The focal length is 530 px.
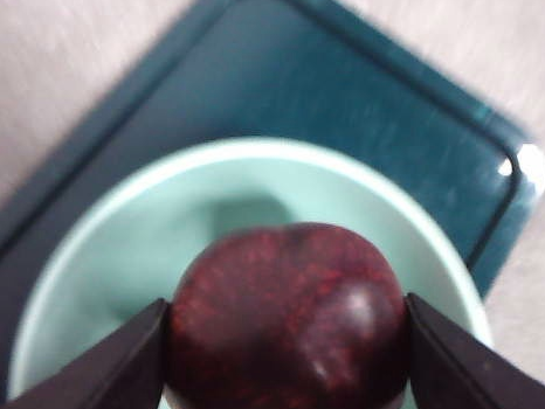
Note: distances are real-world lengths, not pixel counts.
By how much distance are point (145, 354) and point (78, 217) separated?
108 millimetres

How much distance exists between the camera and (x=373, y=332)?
3.88 inches

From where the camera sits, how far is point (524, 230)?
0.218 meters

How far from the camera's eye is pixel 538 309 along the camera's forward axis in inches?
8.27

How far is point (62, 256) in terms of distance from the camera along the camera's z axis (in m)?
0.138

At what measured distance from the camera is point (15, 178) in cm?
20.1

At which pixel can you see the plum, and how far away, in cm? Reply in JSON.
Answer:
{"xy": [289, 353], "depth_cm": 9.5}

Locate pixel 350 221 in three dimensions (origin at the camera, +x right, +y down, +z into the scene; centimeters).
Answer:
(2.5, 0.5, 16.7)

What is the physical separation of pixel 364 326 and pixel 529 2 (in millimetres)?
219

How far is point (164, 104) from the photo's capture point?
0.696 feet

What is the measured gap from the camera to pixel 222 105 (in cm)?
21.5

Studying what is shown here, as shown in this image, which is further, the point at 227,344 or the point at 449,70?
the point at 449,70

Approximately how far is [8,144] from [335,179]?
129mm

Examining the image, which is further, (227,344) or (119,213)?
(119,213)

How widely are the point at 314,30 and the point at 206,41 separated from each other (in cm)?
4.7

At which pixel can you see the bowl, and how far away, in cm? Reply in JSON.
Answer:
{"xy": [139, 230], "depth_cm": 15.9}

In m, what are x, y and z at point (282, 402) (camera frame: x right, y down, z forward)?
(0.002, 0.035, 0.095)

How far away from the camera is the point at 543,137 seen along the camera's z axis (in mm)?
230

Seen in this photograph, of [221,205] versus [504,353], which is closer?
[221,205]
